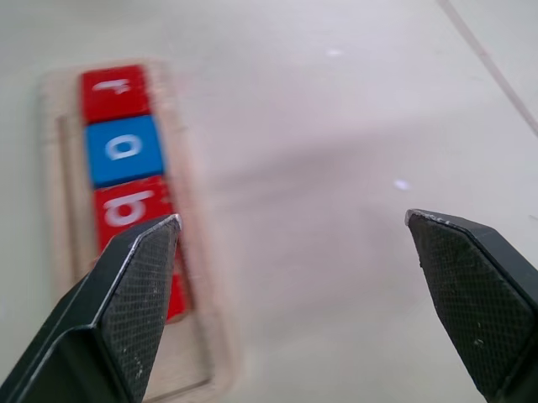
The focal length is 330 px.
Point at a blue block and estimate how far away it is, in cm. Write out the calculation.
Pixel: (122, 146)
Endpoints: (88, 157), (158, 143)
Span in the image = √((158 - 88)² + (157 - 143)²) = 71 px
Real span ≈ 3.1 cm
Distance from the camera = focal length × real span / span in the image = 330 × 3.1 / 71 = 14.4 cm
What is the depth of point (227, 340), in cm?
12.8
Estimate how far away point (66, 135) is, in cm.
15.5
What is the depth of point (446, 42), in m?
0.202
